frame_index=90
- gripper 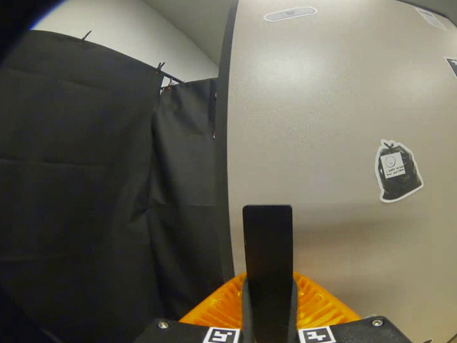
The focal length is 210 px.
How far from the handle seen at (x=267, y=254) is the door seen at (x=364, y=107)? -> 14.6 centimetres
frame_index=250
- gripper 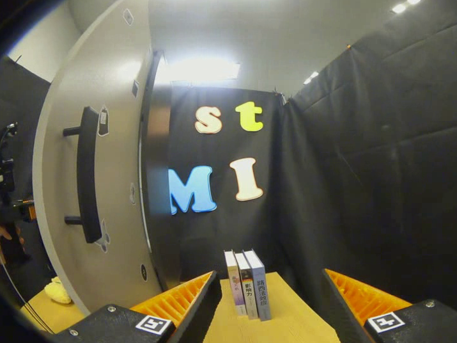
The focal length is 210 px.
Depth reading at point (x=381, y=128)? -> 57.0 centimetres
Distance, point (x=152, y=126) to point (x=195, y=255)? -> 87.9 centimetres
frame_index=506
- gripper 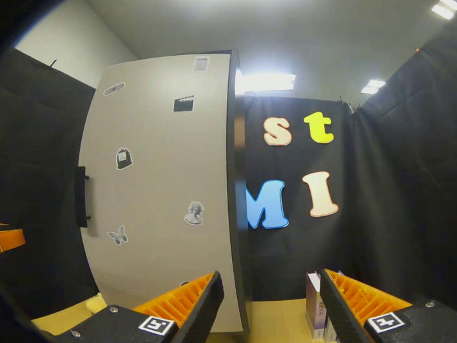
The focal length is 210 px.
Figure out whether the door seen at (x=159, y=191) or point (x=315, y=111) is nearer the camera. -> the door seen at (x=159, y=191)
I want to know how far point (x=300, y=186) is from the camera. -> 110.6 centimetres
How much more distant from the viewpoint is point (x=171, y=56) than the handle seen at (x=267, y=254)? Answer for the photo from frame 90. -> 226.4 centimetres
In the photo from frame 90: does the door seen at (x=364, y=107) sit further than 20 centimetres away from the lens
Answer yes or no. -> no
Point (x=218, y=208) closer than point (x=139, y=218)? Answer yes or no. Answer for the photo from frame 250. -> no
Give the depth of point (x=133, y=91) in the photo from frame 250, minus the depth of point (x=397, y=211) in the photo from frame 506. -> -30.1 centimetres
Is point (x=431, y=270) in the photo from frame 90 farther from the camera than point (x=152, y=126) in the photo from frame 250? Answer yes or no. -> no
